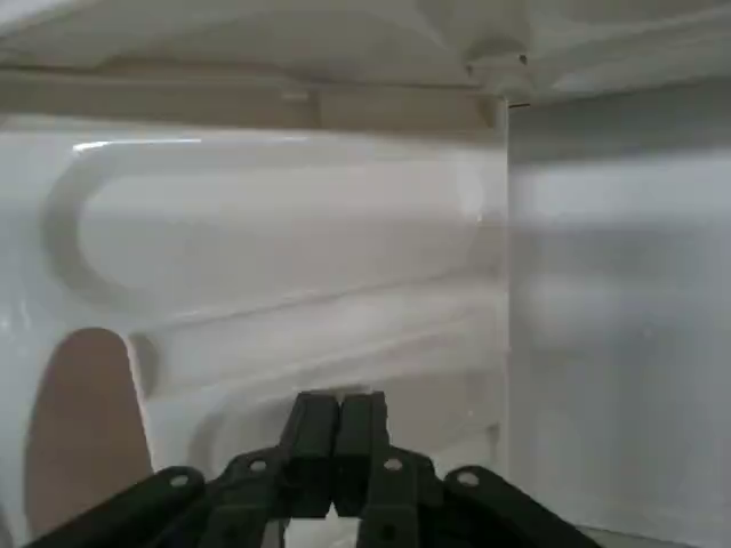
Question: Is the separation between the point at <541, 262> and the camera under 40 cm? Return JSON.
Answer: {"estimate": true}

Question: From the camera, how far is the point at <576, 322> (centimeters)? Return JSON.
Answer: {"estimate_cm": 23.0}

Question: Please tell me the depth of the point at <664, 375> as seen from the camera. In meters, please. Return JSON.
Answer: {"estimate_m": 0.220}

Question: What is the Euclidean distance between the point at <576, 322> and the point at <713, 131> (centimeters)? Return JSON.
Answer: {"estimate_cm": 10.5}

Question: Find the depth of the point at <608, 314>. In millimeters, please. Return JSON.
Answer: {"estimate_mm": 224}

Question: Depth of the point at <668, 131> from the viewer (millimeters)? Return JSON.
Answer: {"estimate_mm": 201}

